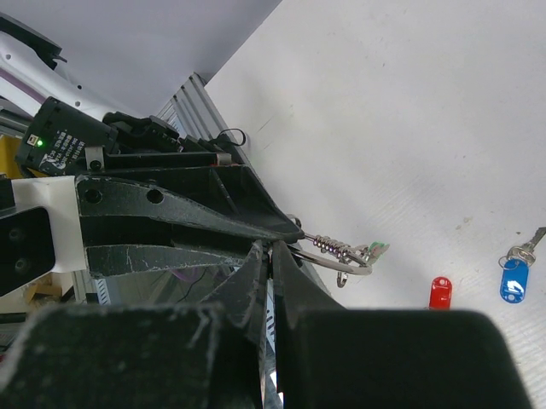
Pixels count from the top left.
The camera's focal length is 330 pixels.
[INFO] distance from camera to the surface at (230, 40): 749 mm
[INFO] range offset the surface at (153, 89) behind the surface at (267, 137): 151 mm
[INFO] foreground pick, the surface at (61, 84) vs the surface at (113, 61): the surface at (61, 84)
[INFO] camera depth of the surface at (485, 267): 384 mm
